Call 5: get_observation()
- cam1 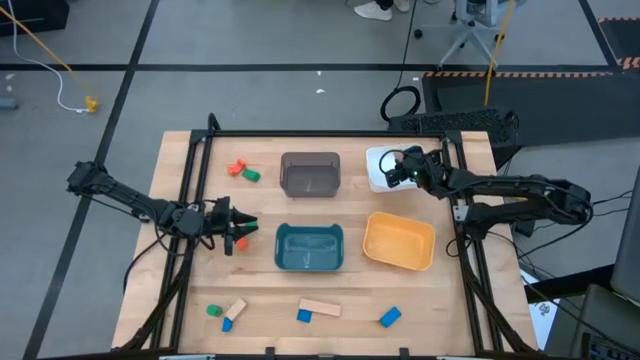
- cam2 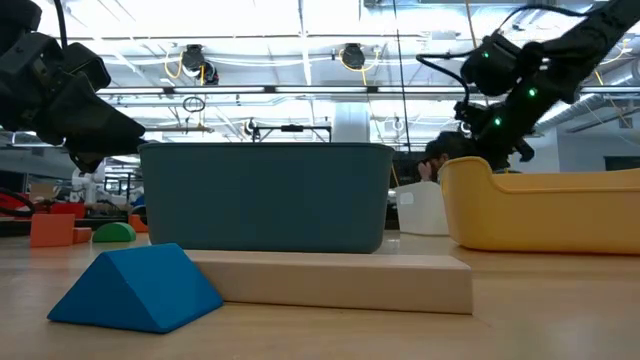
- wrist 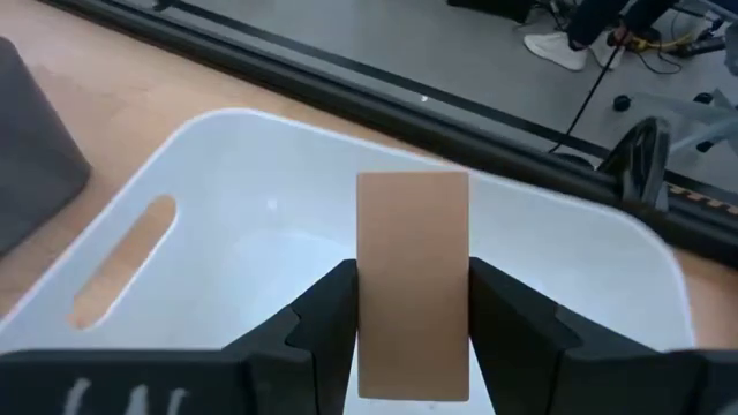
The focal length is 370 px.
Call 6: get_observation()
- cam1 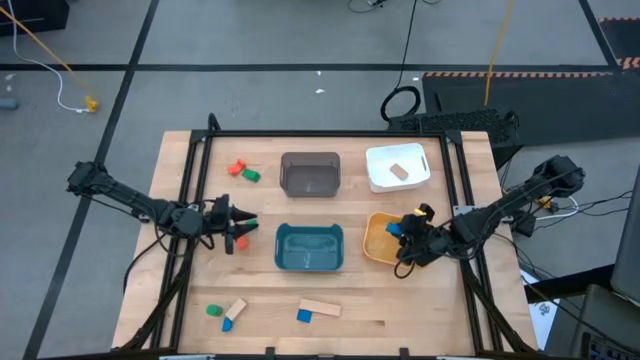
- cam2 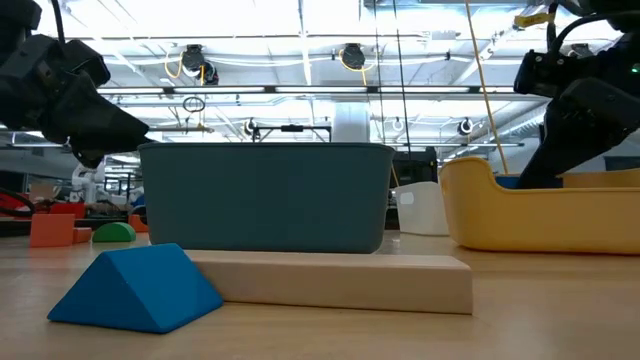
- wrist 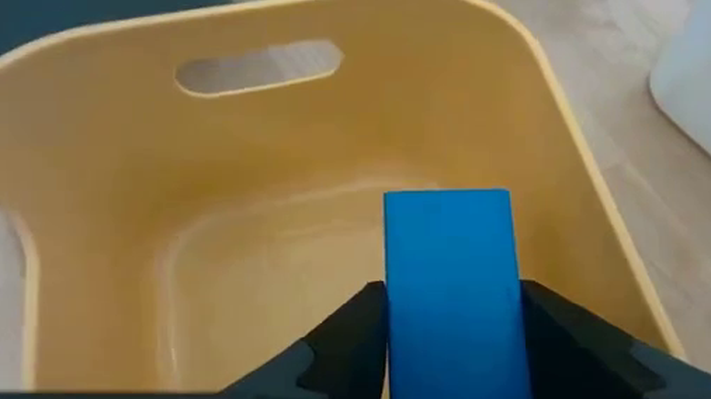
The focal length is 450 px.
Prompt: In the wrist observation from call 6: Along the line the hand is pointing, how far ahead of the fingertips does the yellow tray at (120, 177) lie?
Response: 39 millimeters

